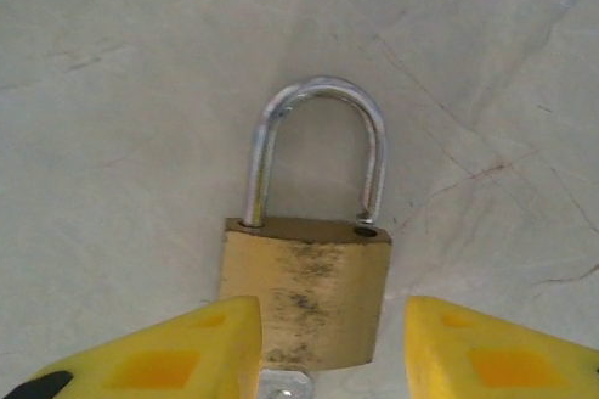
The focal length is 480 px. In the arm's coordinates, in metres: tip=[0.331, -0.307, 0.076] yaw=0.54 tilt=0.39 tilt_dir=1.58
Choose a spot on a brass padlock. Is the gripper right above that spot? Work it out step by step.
Brass padlock: pixel (316, 273)
Spot straight below the gripper: (305, 257)
Error right in the image ≈ 0.003 m
Error up in the image ≈ -0.005 m
Image right, in the arm's axes = (cos(yaw), sin(yaw)) = (cos(0.54), sin(0.54)) = (0.858, 0.514)
Image up, in the arm's axes = (-sin(yaw), cos(yaw)) = (-0.514, 0.858)
Move = error right × image right + error up × image up = 0.003 × (0.858, 0.514) + (-0.005) × (-0.514, 0.858) = (0.005, -0.003) m
Goal = tip + move = (0.331, -0.307) + (0.005, -0.003) = (0.336, -0.310) m
Length of the move = √(0.005² + (-0.003)²) = 0.006 m
Lined up (within 0.02 m)? 0.006 < 0.02, so yes
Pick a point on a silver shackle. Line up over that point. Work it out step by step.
Silver shackle: pixel (334, 88)
Spot straight below the gripper: (305, 257)
Error right in the image ≈ 0.011 m
Error up in the image ≈ 0.044 m
Image right, in the arm's axes = (cos(yaw), sin(yaw)) = (cos(0.54), sin(0.54)) = (0.858, 0.514)
Image up, in the arm's axes = (-sin(yaw), cos(yaw)) = (-0.514, 0.858)
Move = error right × image right + error up × image up = 0.011 × (0.858, 0.514) + 0.044 × (-0.514, 0.858) = (-0.013, 0.043) m
Goal = tip + move = (0.331, -0.307) + (-0.013, 0.043) = (0.318, -0.264) m
Length of the move = √((-0.013)² + 0.043²) = 0.045 m
Lined up before moving (within 0.02 m)? 0.045 ≥ 0.02, so no
